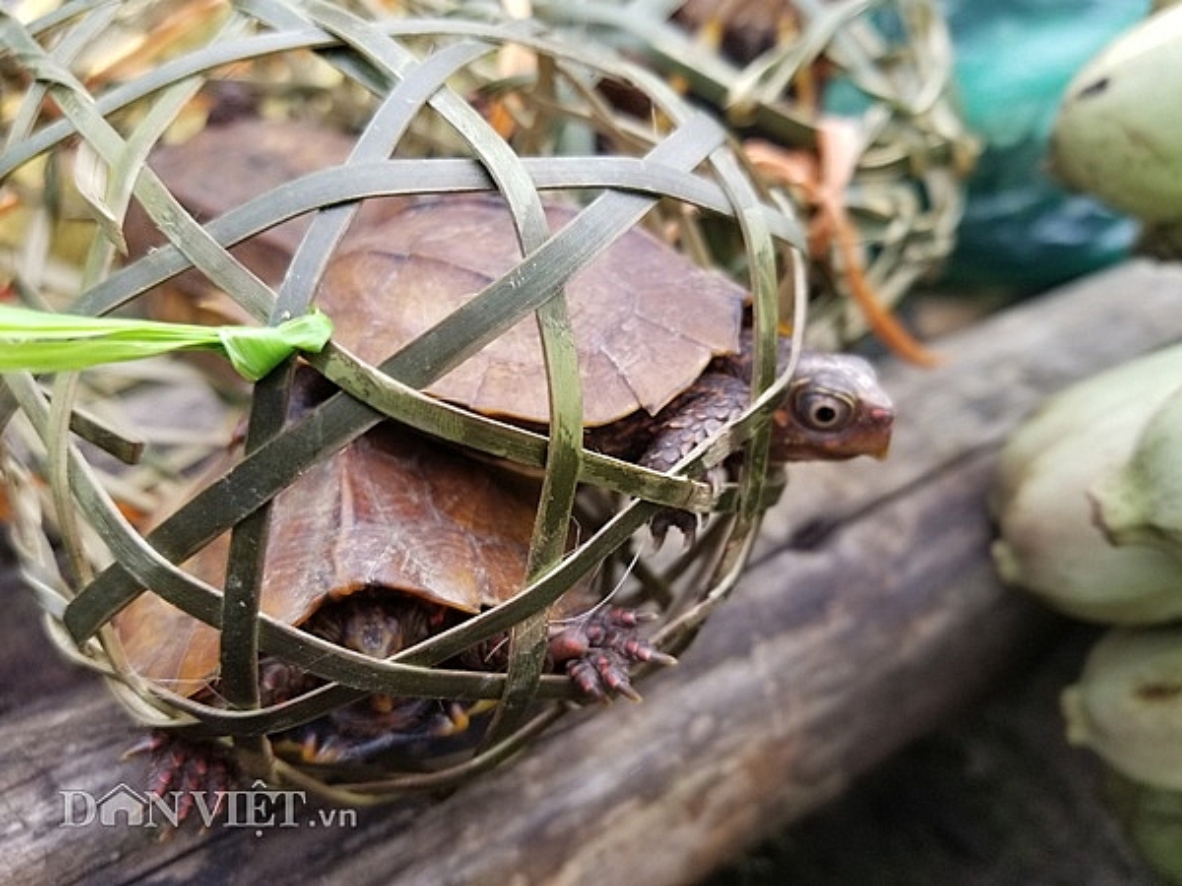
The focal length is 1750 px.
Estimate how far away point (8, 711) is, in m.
0.44
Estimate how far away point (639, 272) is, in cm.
41.4
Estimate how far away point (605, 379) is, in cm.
38.8
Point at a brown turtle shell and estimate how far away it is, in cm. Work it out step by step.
Position in the image: (507, 377)
Edge pixels: (326, 274), (735, 345)
Span in pixels = sqrt((735 - 326)^2 + (345 - 274)^2) = 415 px
Real span: about 9.5 cm
Depth = focal length * real span / span in pixels = 1750 * 9.5 / 415 = 40.1 cm
